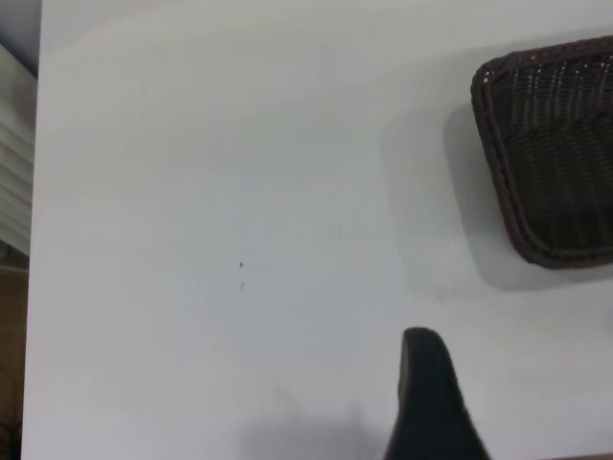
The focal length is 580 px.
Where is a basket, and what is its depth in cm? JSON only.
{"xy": [556, 152], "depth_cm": 57.1}
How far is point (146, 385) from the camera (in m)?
0.550
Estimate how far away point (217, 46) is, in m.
0.644
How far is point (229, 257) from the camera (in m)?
0.579
